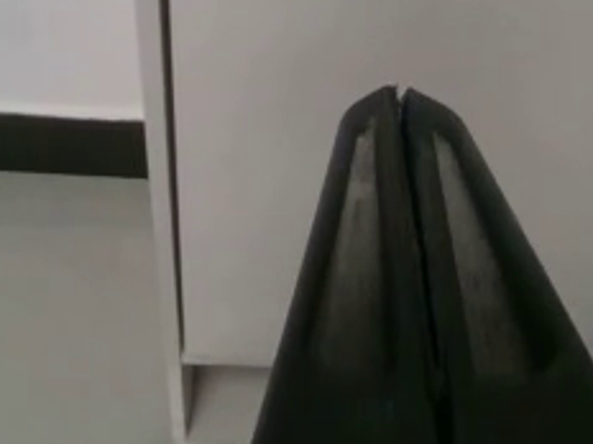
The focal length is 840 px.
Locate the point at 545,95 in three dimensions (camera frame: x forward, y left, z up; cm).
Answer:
(31.6, -9.5, 4.9)

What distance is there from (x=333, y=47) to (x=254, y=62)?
0.096ft

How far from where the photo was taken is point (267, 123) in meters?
0.326

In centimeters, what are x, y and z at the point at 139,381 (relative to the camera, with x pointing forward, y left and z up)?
(63.1, 11.4, -11.5)

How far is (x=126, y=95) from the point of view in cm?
66.8

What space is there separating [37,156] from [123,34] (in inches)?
6.11

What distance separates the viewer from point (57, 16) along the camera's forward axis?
613mm

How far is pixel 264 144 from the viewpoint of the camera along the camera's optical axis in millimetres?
335

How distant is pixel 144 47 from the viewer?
29.3cm

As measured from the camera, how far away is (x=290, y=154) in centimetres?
34.0

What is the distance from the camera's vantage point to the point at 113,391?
0.626m

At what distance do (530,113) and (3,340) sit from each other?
46.2 centimetres

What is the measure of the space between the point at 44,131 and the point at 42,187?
5.4cm

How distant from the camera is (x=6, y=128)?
69.4 centimetres

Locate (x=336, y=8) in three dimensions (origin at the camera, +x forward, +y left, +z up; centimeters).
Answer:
(28.3, -1.3, 7.3)

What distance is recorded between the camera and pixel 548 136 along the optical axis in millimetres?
335

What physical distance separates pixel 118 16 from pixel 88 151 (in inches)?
5.73

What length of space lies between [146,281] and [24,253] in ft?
0.335
